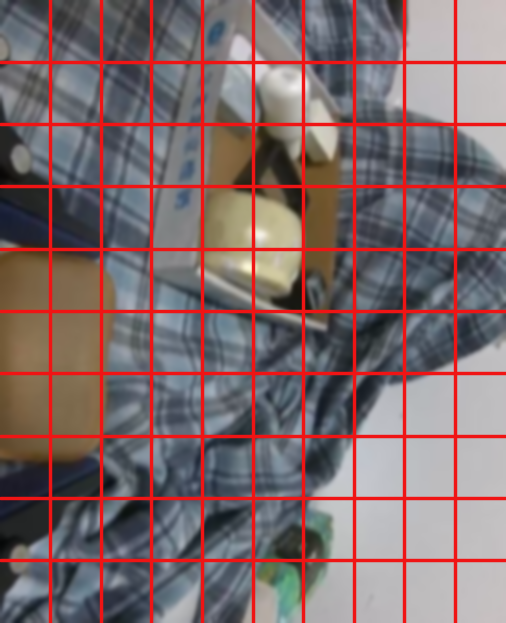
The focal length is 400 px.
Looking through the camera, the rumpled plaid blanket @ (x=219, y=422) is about 27.2 cm away.
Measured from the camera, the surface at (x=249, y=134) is 29.9 cm away.
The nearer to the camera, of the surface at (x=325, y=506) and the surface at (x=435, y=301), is the surface at (x=435, y=301).
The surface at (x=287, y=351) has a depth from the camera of 34.2 cm.
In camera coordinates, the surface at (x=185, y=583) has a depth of 20.0 cm.
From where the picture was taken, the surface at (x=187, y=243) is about 21.4 cm away.
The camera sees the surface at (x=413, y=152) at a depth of 34.9 cm.
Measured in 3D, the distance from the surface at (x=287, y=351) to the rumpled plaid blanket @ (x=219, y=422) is 9.7 cm.
